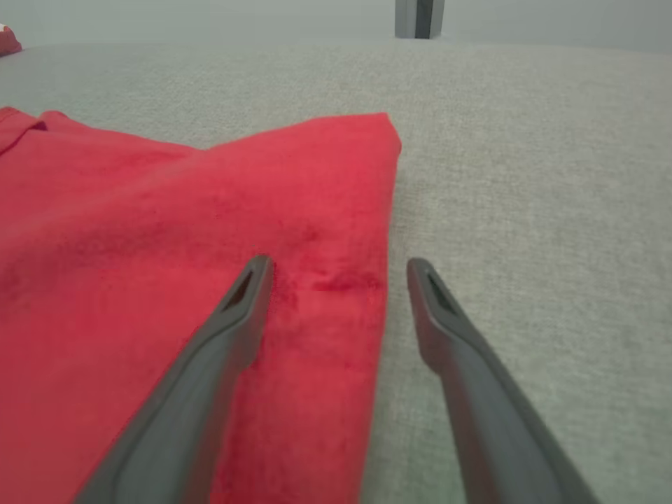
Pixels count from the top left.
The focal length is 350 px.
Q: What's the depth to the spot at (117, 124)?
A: 22 cm
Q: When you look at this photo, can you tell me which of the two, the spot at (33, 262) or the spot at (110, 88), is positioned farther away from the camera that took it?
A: the spot at (110, 88)
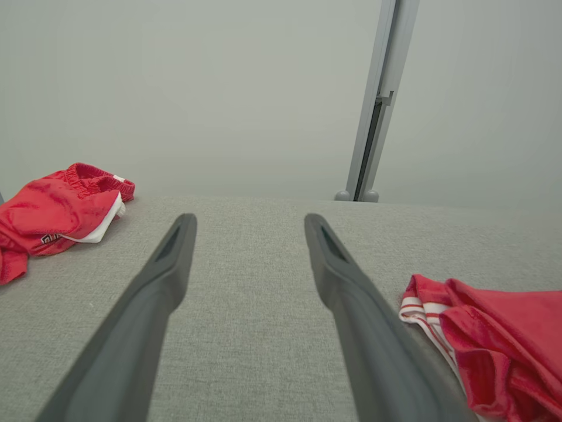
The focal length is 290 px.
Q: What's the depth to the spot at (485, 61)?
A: 67 cm
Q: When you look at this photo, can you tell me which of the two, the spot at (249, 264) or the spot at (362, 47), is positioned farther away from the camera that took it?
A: the spot at (362, 47)
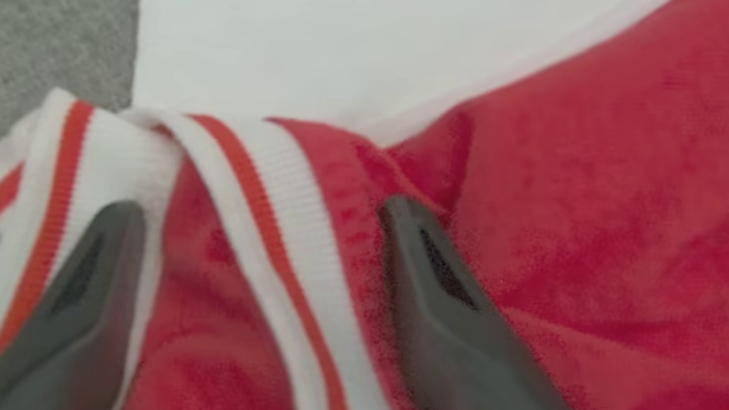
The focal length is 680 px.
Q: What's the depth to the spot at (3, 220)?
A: 10 cm
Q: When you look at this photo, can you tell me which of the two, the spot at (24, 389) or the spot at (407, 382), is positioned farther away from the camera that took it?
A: the spot at (407, 382)
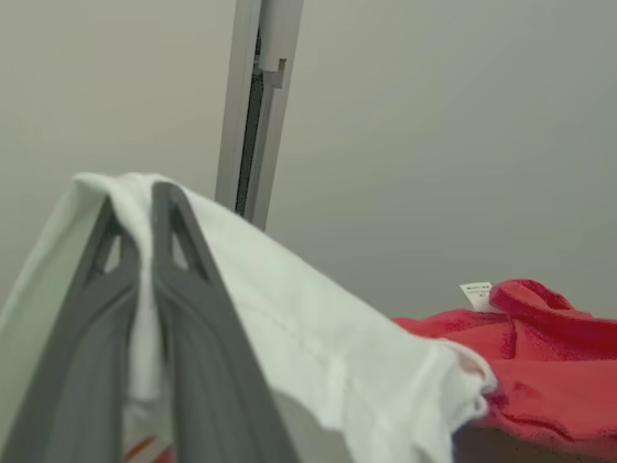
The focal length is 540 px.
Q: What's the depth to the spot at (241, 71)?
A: 59 cm
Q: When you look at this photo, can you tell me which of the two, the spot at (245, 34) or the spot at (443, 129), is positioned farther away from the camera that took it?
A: the spot at (443, 129)
